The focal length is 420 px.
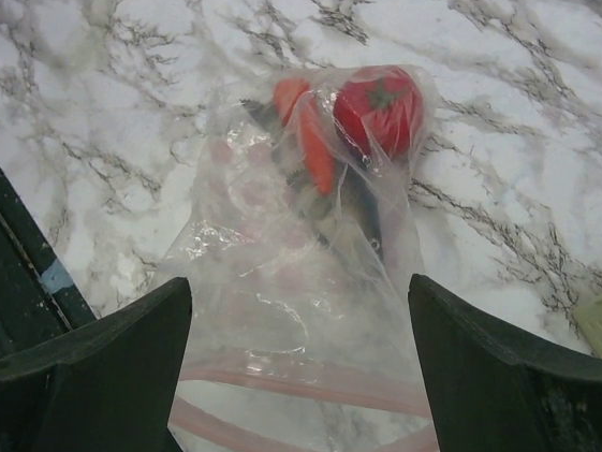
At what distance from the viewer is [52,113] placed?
1.522 ft

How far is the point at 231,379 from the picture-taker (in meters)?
0.353

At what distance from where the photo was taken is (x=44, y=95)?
0.473m

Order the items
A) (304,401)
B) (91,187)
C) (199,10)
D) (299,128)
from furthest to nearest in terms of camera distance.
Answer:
(199,10) → (91,187) → (299,128) → (304,401)

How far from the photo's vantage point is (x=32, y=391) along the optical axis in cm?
6.8

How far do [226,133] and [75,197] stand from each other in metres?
0.164

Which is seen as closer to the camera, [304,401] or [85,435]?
[85,435]

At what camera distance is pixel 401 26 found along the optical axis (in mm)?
446

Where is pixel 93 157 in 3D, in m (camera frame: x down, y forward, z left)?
(-0.071, 0.440, 0.213)

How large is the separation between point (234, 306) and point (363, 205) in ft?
0.469

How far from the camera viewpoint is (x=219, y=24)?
0.475 meters

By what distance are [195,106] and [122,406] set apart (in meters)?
0.390

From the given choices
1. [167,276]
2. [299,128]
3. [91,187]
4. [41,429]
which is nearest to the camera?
[41,429]

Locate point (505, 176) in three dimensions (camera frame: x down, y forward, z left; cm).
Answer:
(-4.5, 38.0, -18.9)

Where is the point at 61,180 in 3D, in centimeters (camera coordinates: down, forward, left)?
(-4.6, 43.5, 24.4)

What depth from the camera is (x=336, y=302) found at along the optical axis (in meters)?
0.364

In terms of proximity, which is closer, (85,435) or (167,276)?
(85,435)

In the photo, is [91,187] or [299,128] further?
[91,187]

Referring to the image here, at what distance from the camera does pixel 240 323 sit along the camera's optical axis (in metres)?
0.368

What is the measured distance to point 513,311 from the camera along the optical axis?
0.343 meters

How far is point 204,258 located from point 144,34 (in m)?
0.278

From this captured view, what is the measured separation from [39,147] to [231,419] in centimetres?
34.3

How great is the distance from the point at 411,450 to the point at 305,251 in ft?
0.597
